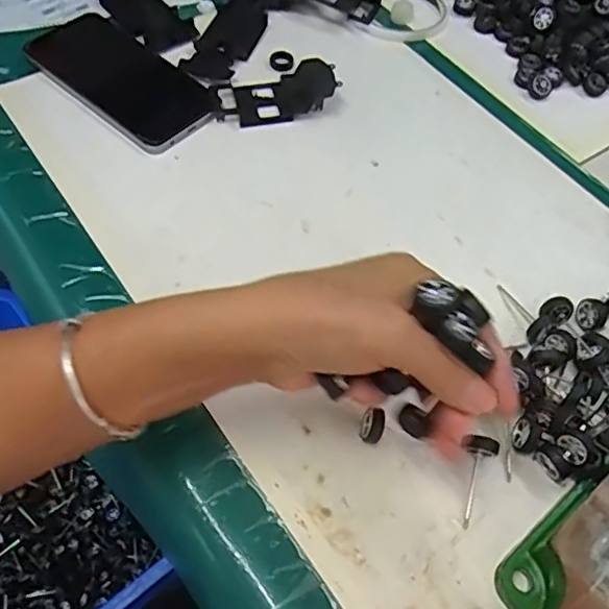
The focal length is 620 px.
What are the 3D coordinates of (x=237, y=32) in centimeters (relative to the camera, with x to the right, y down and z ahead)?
(-5.7, -23.0, 52.1)

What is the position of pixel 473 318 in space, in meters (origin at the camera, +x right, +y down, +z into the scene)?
(0.076, 0.006, 0.276)

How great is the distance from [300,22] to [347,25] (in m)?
0.041

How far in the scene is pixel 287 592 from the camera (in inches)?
11.71

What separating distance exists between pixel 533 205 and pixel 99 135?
31.7 centimetres

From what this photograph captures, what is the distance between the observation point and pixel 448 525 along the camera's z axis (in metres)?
0.319

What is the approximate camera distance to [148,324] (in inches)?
10.37

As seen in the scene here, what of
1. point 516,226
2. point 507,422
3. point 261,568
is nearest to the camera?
point 261,568

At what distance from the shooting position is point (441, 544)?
313 millimetres

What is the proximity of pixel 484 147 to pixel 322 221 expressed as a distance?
5.84 inches

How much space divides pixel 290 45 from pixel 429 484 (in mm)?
378

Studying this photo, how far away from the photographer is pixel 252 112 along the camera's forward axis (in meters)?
0.477

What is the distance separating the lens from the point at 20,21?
1.745ft

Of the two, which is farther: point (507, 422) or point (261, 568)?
point (507, 422)

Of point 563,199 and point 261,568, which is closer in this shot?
point 261,568

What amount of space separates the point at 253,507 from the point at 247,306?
0.119 meters

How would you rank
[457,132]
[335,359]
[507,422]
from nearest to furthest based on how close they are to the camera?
[335,359] < [507,422] < [457,132]

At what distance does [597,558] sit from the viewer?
11.06 inches

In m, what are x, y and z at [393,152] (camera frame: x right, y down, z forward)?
(0.067, -0.115, 0.466)

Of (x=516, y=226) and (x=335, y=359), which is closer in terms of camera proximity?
(x=335, y=359)

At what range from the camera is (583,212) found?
17.54 inches

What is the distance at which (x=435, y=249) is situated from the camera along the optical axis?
0.418 m

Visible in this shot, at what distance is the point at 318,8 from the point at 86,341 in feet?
1.378
